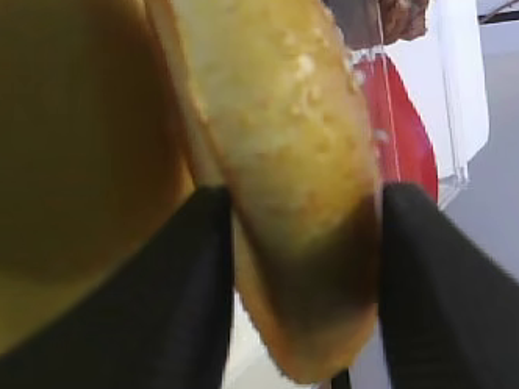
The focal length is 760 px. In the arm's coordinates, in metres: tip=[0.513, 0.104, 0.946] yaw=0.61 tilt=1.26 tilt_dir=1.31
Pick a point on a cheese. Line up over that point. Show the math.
Cheese: pixel (19, 113)
Going straight down, the gripper lands at: (307, 268)
Error right in the image ≈ -0.014 m
Error up in the image ≈ 0.027 m
Image right, in the arm's axes = (cos(yaw), sin(yaw)) = (cos(0.61), sin(0.61)) = (0.820, 0.573)
Image up, in the arm's axes = (-sin(yaw), cos(yaw)) = (-0.573, 0.820)
Move = error right * image right + error up * image up = -0.014 * (0.820, 0.573) + 0.027 * (-0.573, 0.820) = (-0.027, 0.014) m
New position = tip + move = (0.513, 0.104) + (-0.027, 0.014) = (0.486, 0.118) m
Distance to move = sqrt((-0.027)^2 + 0.014^2) = 0.030 m
Lined up before the move (within 0.02 m)? 0.030 >= 0.02, so no
